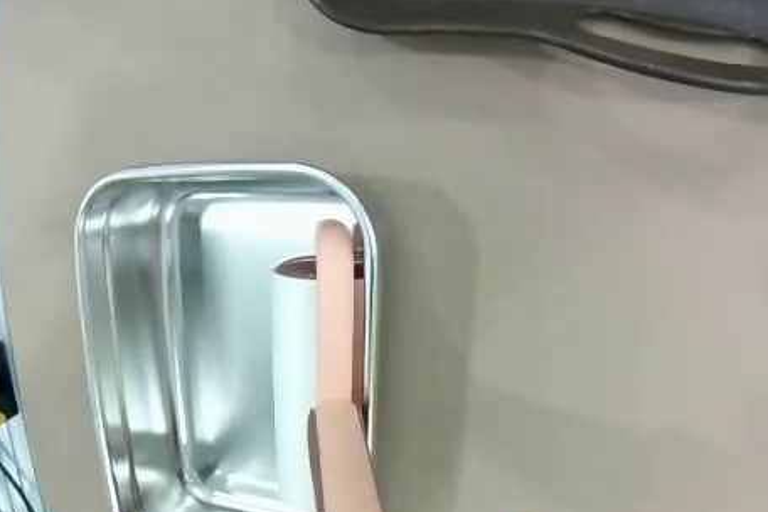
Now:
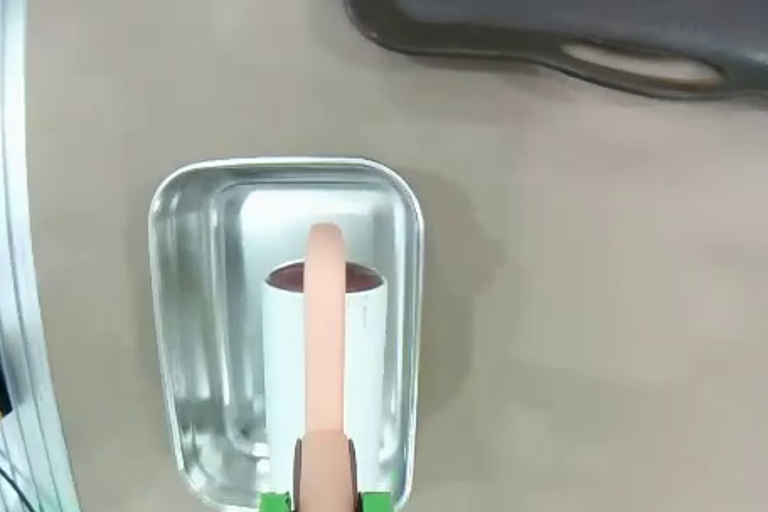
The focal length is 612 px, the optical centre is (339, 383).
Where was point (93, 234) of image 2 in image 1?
[54, 243]
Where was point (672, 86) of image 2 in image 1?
[718, 72]
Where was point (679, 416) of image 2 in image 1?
[714, 499]
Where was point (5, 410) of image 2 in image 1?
[10, 412]
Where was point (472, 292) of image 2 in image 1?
[460, 331]
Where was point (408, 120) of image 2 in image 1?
[386, 116]
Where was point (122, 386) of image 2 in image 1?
[83, 408]
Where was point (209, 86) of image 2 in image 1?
[167, 80]
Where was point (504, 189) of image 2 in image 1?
[503, 204]
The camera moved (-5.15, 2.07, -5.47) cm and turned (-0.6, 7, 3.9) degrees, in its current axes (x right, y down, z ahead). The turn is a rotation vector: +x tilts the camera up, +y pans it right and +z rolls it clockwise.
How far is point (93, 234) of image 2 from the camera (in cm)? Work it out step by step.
Match in image 1: (54, 243)
Lens distortion: too large to triangulate
Depth ≈ 33.9 cm
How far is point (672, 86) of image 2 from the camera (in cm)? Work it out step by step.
Match in image 1: (718, 72)
Lens distortion: too large to triangulate
Depth ≈ 22.4 cm
